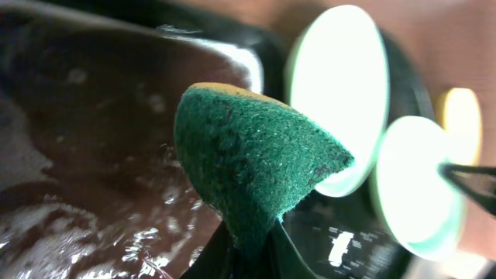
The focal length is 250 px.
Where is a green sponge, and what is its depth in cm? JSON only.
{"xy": [257, 154], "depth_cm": 7.7}
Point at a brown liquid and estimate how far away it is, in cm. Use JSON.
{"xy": [105, 215], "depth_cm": 15.9}
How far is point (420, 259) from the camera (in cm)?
44.8
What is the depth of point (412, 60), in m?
0.438
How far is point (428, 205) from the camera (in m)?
0.381
